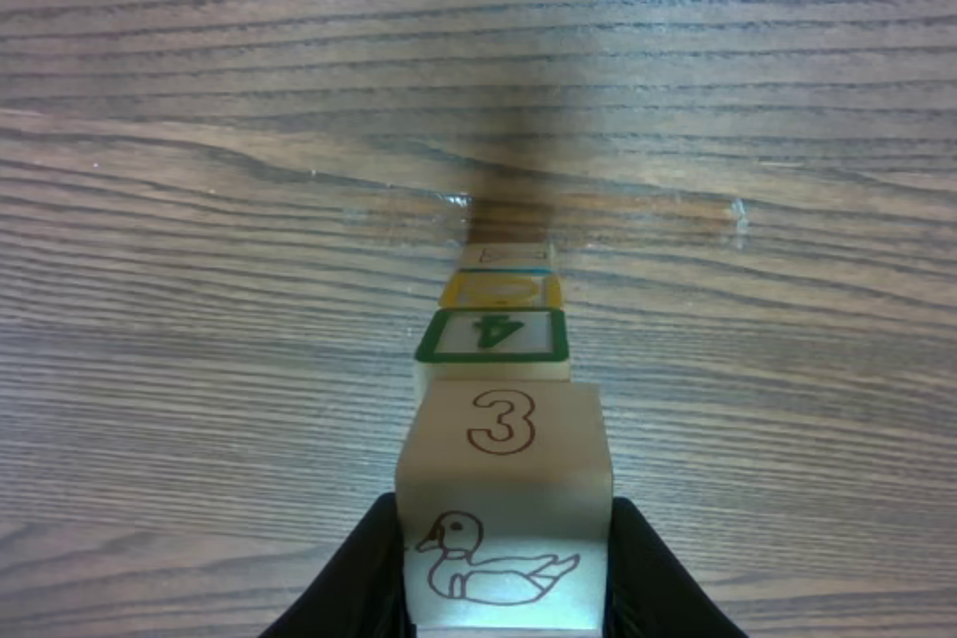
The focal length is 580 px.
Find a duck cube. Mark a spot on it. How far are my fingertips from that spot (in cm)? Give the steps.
Where the fingertips would meet: pixel (525, 527), depth ≈ 9.5 cm
Duck cube: pixel (502, 488), depth ≈ 7.5 cm
Forward = object depth − fingertip depth = 7.5 − 9.5 = -2.0 cm
Right of the fingertips ≈ -0.3 cm
Down from the fingertips ≈ -1.2 cm
Distance = √(forward² + right² + down²) = √((-2.0)² + (-0.3)² + (-1.2)²) = 2.4 cm
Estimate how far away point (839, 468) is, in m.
0.216
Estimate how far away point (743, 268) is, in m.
0.190
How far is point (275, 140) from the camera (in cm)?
18.0
